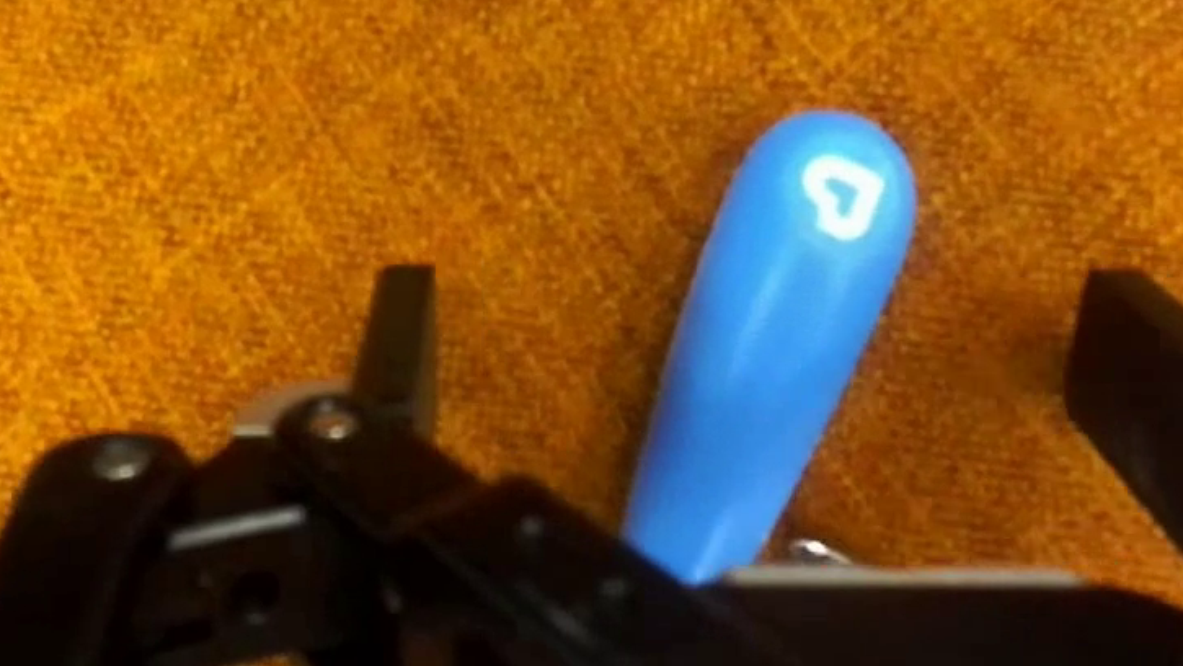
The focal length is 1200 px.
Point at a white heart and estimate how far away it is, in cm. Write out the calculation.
Location: (870, 193)
Edge pixels: (801, 178), (876, 215)
Size in the image = √((876 - 801)² + (215 - 178)²) = 84 px
Actual size ≈ 1.0 cm
Depth = focal length · actual size / size in the image = 1200 · 1.0 / 84 = 14.3 cm
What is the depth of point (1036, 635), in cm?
9.1
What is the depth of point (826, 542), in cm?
15.7
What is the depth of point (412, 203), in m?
0.170
